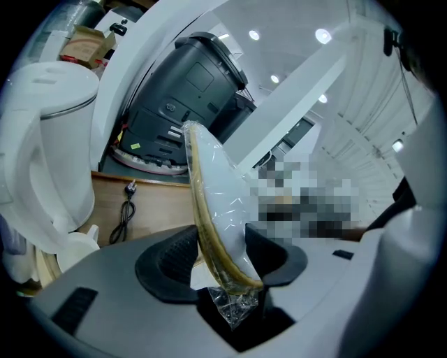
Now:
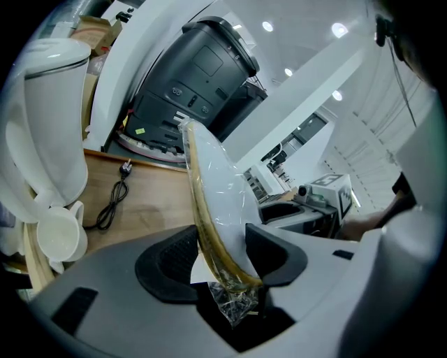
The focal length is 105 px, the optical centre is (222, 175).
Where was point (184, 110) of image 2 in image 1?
[178, 124]
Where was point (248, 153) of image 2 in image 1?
[240, 163]
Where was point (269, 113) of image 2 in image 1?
[258, 125]
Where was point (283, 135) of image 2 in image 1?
[272, 144]
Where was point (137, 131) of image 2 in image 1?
[132, 146]
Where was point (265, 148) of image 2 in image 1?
[256, 157]
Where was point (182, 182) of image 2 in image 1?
[184, 197]
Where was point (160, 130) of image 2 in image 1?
[155, 144]
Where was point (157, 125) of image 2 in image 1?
[152, 140]
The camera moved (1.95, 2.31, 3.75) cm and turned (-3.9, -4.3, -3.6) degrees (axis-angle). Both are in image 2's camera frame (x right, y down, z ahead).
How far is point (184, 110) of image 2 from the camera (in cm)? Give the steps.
Same point in image 1: (178, 124)
Lens distortion: too large to triangulate
Depth ≈ 59.7 cm
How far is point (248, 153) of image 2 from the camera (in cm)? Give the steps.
Same point in image 1: (240, 163)
Lens distortion: small
With the camera's turn undone = (240, 163) rotated by (3.9, 4.3, 3.6) degrees = (249, 157)
Parallax in y = 157 − 153 = 4 px, too small to triangulate
Depth ≈ 69.6 cm
